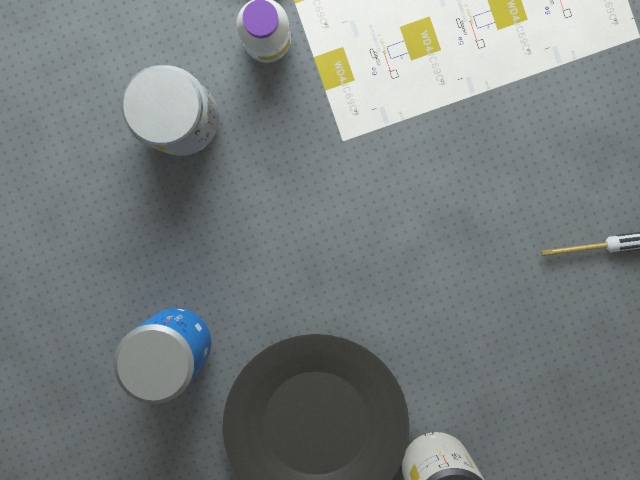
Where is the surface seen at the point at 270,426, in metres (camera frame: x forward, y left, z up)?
(0.828, 0.047, -0.179)

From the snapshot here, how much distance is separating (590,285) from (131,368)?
434mm

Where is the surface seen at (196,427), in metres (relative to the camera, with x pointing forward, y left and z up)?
(0.832, 0.119, -0.180)

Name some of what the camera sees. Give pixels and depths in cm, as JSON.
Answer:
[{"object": "bottle", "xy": [264, 30], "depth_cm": 72.5}, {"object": "can", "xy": [162, 355], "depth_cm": 70.6}]

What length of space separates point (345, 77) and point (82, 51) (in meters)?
0.250

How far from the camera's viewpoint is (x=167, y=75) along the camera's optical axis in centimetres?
71.0

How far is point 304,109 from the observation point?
2.688ft

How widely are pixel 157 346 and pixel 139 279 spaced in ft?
0.445

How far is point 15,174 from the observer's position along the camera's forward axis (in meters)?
0.822

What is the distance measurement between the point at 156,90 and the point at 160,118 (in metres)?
0.023

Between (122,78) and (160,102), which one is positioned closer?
(160,102)

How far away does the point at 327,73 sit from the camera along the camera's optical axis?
2.682 feet

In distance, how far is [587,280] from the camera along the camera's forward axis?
82.6cm

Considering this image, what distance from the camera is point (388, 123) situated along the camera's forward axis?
2.689 ft

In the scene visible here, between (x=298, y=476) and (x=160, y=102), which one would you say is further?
(x=298, y=476)

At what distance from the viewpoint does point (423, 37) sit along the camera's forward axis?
32.13 inches

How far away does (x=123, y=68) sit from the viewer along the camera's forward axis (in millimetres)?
818

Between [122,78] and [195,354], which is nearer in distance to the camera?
[195,354]
